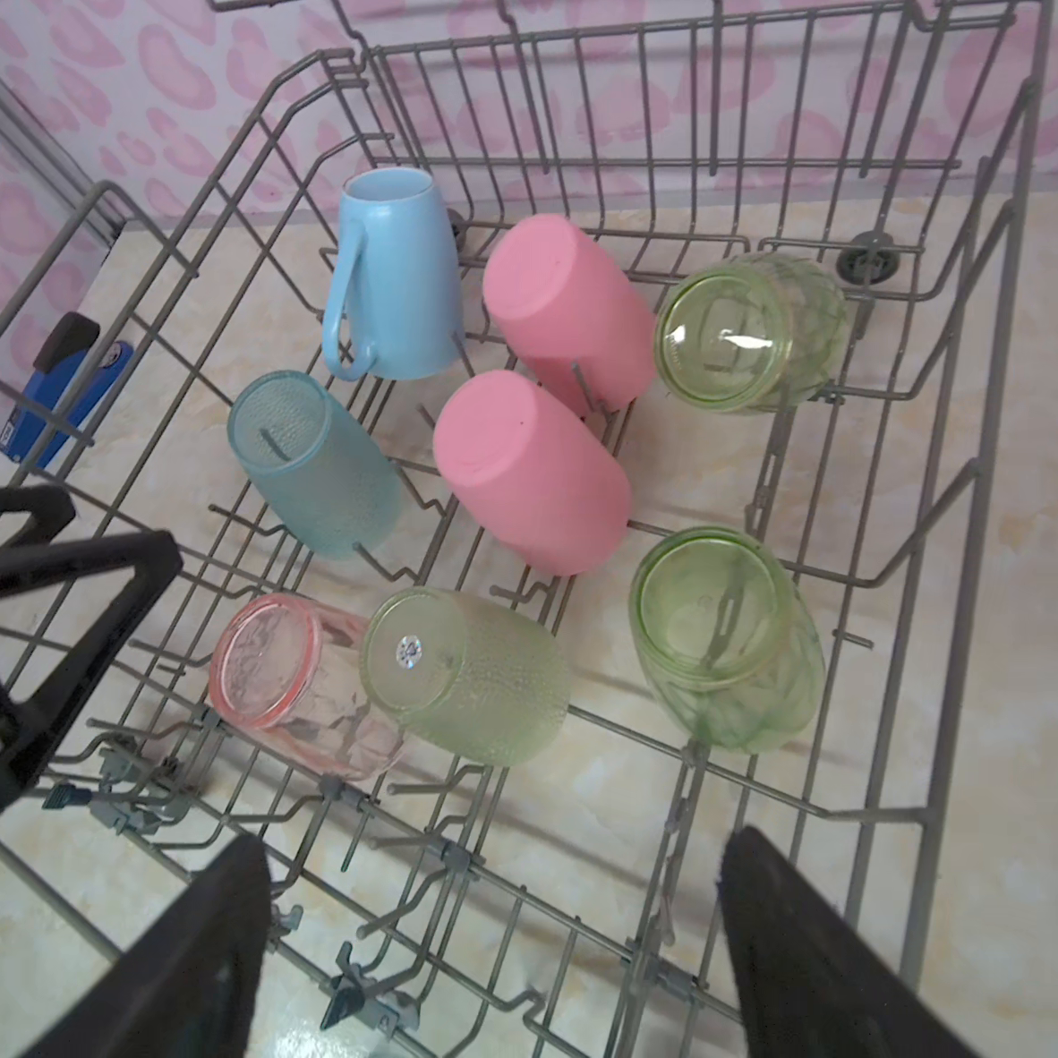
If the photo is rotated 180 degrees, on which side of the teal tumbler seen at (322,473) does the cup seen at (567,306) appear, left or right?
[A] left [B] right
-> A
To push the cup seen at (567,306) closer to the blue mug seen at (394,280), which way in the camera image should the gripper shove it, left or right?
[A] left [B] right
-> A
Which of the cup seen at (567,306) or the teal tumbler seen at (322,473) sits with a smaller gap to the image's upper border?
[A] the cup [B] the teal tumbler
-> A
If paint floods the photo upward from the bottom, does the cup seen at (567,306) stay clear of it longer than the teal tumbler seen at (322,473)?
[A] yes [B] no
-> A
